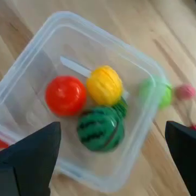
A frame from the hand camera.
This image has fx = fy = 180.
Q1. What is the depth value of the red round fruit at x=65, y=94 (cm)? Just the number.
A1. 22.8

Q2. What is the depth value of the spot at pixel x=195, y=36 (cm)? Just the number.
A2. 34.2

Q3. What is the depth value of the tupperware at x=30, y=82 (cm)? Just the number.
A3. 26.0

Q4. What is the depth value of the small striped watermelon at x=101, y=128 (cm)? Just the number.
A4. 21.1

Q5. What is the depth value of the spot at pixel x=189, y=154 (cm)? Just the number.
A5. 8.2

Q6. What is the depth value of the spot at pixel x=134, y=150 (cm)? Just the number.
A6. 26.8

Q7. For the log: distance between the tupperware at x=30, y=82 and the red round fruit at x=65, y=94 (cm)? Just the number.
A7. 6.9

Q8. the spot at pixel x=68, y=97 vs the spot at pixel x=110, y=14, which is further away
A8. spot at pixel x=110, y=14

